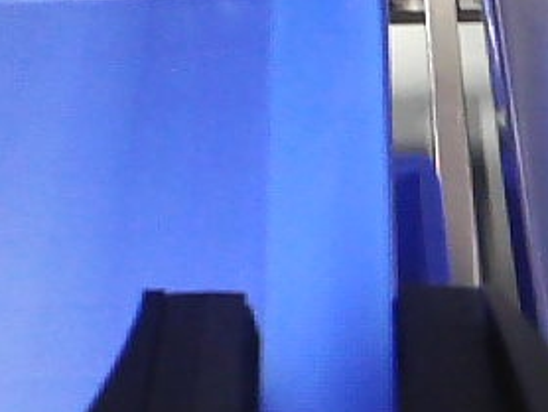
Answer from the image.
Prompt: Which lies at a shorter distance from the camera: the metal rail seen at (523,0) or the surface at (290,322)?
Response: The surface at (290,322).

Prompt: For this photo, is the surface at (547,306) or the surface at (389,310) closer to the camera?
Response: The surface at (389,310).

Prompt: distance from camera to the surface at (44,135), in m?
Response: 0.314 metres.

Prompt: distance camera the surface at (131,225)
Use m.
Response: 0.292 metres.

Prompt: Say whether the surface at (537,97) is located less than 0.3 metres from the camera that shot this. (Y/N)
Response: N.

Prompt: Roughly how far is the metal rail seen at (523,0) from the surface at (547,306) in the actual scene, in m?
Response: 0.147 metres.

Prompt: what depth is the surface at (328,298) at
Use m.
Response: 0.111 metres.

